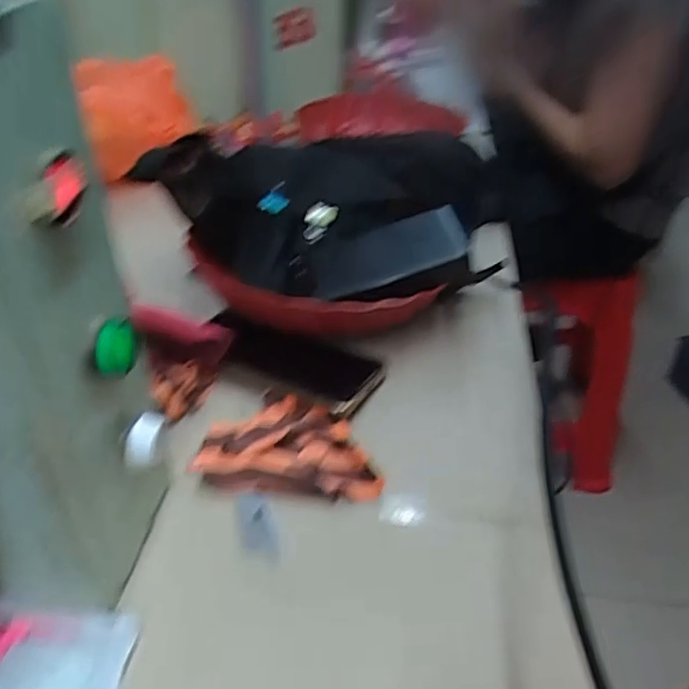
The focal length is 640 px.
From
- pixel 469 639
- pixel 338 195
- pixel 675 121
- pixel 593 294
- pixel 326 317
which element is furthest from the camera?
pixel 593 294

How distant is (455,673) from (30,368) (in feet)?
0.928

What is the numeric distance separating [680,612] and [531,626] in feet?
3.434

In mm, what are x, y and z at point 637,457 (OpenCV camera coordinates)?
(591, 229, 1298)

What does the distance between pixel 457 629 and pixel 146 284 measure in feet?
1.299

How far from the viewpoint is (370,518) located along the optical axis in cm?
39.8

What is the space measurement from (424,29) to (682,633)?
69.51 inches

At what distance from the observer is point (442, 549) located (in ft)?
1.281

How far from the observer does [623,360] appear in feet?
4.016

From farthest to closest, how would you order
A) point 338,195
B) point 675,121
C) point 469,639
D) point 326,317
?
point 675,121
point 338,195
point 326,317
point 469,639

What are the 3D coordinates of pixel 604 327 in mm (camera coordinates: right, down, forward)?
(483, -32, 1193)

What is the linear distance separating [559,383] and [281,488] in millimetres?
932

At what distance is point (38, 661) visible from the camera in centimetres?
29.9

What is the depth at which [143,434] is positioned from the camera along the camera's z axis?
1.098 ft

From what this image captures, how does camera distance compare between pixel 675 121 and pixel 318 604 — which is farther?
pixel 675 121

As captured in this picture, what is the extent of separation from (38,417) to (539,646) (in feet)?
0.969

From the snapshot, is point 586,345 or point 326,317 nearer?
point 326,317

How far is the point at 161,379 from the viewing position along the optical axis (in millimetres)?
468

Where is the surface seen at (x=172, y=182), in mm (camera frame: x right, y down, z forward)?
(-152, -142, 555)

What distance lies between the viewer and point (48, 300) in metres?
0.255

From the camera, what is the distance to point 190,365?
0.487m

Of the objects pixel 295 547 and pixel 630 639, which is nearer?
pixel 295 547

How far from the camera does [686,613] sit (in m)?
1.208
